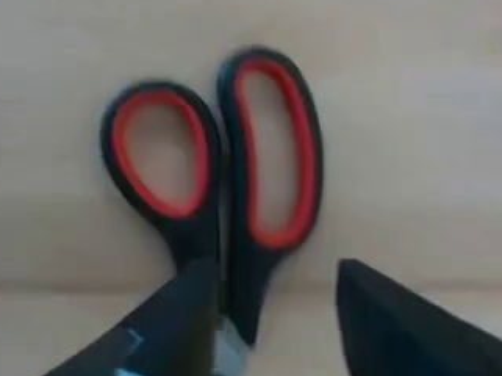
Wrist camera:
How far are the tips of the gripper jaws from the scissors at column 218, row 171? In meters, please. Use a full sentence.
Right now, the scissors at column 218, row 171 is 0.067 meters from the gripper tips.

